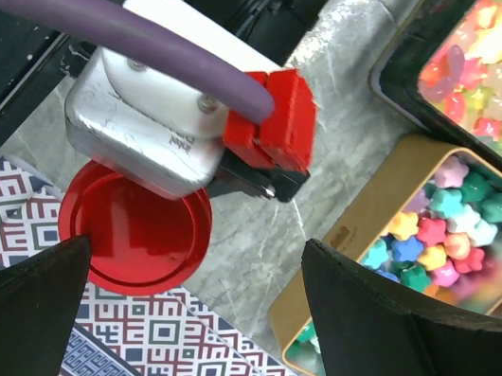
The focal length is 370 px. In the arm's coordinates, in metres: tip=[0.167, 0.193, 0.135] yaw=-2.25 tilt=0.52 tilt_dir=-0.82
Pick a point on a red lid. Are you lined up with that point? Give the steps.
Red lid: pixel (149, 239)
Going straight down, the gripper lands at: (192, 237)
Offset right in the image ≈ -0.018 m
Offset up in the image ≈ 0.001 m
Image right, in the arm's axes = (cos(yaw), sin(yaw)) = (cos(-2.25), sin(-2.25)) = (-0.628, -0.778)
Image up, in the arm's axes = (-sin(yaw), cos(yaw)) = (0.778, -0.628)
Move = offset right · image right + offset up · image up = -0.018 · (-0.628, -0.778) + 0.001 · (0.778, -0.628) = (0.012, 0.013) m
New position = tip + move = (0.167, 0.193) + (0.012, 0.013) = (0.179, 0.206) m
Distance to move = √(0.012² + 0.013²) = 0.018 m
Lined up (within 0.02 m)? 0.018 < 0.02, so yes
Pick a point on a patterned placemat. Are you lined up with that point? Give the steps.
Patterned placemat: pixel (152, 355)
Going straight down, the gripper lands at: (192, 237)
Offset right in the image ≈ -0.035 m
Offset up in the image ≈ -0.171 m
Image right, in the arm's axes = (cos(yaw), sin(yaw)) = (cos(-2.25), sin(-2.25)) = (-0.628, -0.778)
Image up, in the arm's axes = (-sin(yaw), cos(yaw)) = (0.778, -0.628)
Move = offset right · image right + offset up · image up = -0.035 · (-0.628, -0.778) + (-0.171) · (0.778, -0.628) = (-0.111, 0.135) m
New position = tip + move = (0.167, 0.193) + (-0.111, 0.135) = (0.056, 0.328) m
Distance to move = √((-0.111)² + 0.135²) = 0.175 m
Lined up (within 0.02 m)? 0.175 ≥ 0.02, so no
